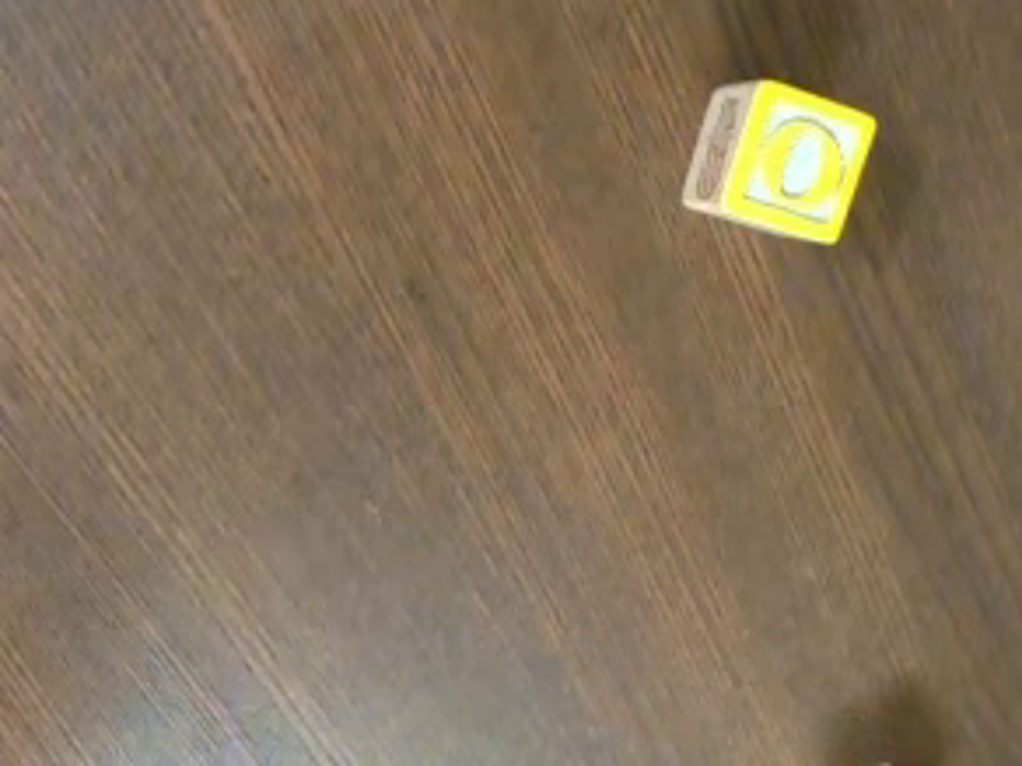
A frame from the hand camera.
**Determine whether the yellow-faced cube located at 775,176 is narrower than 2 cm. Return JSON.**
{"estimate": false}

